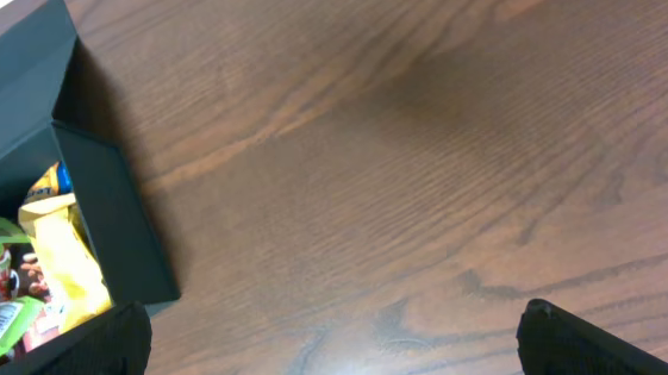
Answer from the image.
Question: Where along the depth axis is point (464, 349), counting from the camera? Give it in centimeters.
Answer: 29.7 cm

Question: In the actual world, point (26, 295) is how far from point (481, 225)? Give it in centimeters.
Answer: 37.9 cm

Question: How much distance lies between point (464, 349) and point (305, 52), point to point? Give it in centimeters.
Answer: 29.9 cm

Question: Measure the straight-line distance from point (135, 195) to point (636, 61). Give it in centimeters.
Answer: 46.1 cm

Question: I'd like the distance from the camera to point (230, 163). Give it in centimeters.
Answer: 37.5 cm

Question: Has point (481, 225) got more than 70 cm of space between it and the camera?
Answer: no

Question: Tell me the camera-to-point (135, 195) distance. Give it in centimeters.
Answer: 38.4 cm

